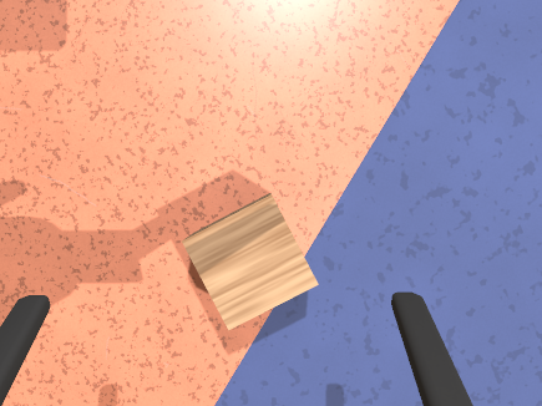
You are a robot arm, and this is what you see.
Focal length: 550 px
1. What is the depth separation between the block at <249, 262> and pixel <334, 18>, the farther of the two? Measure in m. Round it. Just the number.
0.03
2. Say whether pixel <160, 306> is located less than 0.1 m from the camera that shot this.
no
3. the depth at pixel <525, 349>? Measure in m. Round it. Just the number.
0.23
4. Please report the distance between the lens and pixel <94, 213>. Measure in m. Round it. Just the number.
0.22
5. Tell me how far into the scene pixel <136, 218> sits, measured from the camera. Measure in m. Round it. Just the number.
0.22
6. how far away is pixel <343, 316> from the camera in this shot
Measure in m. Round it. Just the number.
0.23
